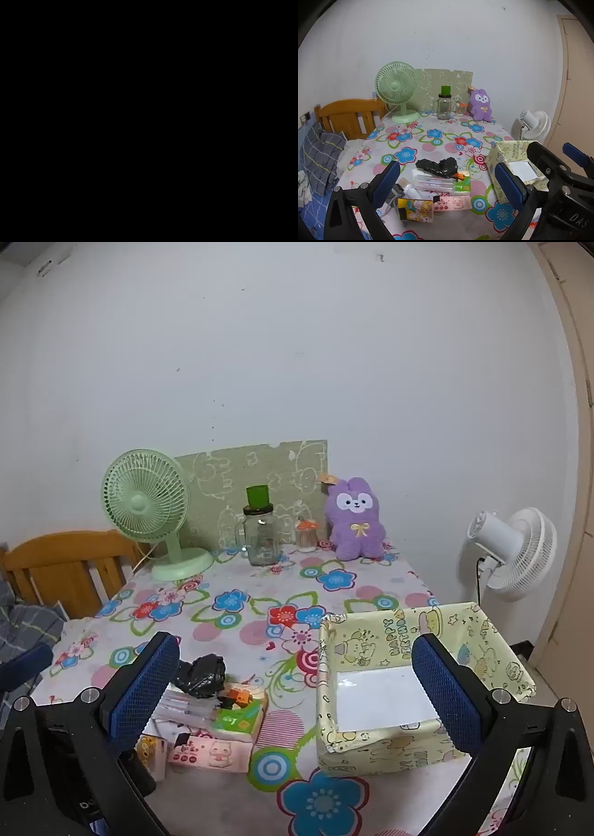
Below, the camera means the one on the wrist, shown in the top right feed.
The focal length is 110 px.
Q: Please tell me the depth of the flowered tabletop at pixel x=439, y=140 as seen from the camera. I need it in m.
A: About 0.465 m.
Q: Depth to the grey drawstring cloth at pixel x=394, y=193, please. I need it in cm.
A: The camera is 21.0 cm from the grey drawstring cloth at pixel x=394, y=193.
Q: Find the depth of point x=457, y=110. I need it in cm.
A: Point x=457, y=110 sits about 70.6 cm away.
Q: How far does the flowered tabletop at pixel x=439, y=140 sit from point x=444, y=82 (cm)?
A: Estimated: 40.8 cm.
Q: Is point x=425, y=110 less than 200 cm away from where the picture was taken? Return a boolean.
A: True
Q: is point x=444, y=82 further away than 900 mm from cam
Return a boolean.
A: False
